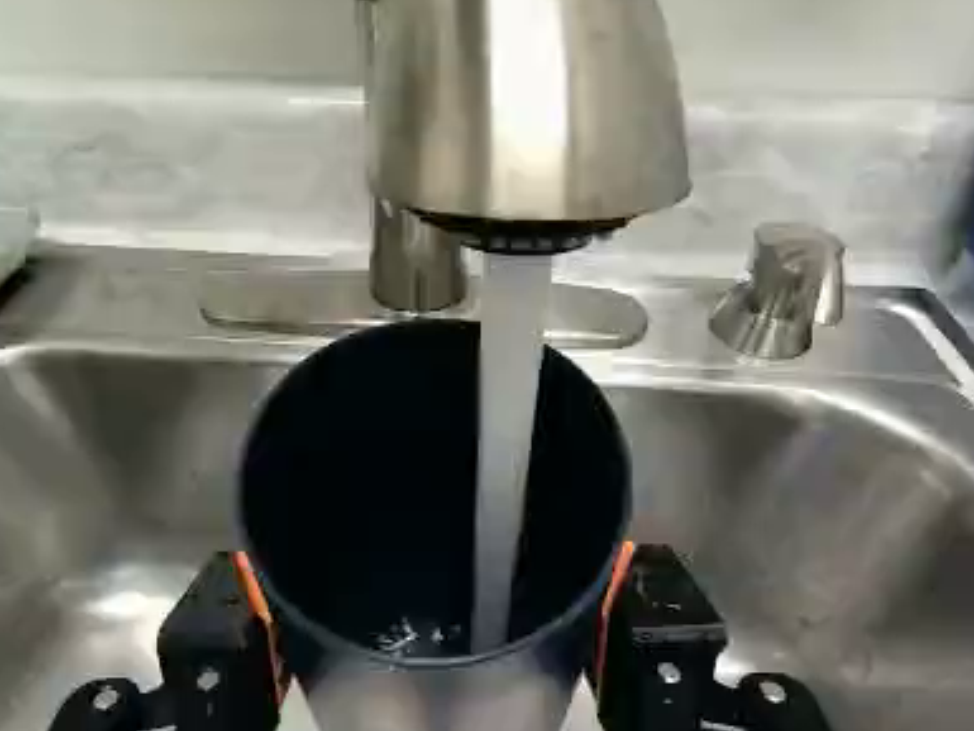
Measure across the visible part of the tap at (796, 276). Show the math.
True span ~ 7.1 cm
Opposite edges: (755, 357), (820, 231)
Span in the image = sqrt((820 - 755)**2 + (357 - 231)**2) = 142 px
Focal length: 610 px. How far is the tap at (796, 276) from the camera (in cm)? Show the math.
Depth = focal length * true span / span in the image = 610 * 7.1 / 142 = 30.5 cm
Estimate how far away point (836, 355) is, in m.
0.337
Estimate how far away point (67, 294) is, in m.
0.386
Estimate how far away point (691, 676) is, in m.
0.119
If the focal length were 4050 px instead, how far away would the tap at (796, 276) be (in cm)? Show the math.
Depth = focal length * true span / span in the image = 4050 * 7.1 / 142 = 202.5 cm
